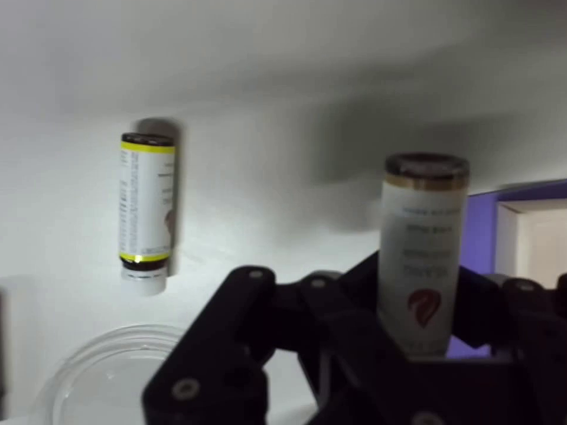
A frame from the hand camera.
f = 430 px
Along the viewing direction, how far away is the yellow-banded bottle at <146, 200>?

21.4 cm

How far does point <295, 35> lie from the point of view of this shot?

21.1 cm

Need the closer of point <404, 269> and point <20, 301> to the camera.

point <404, 269>

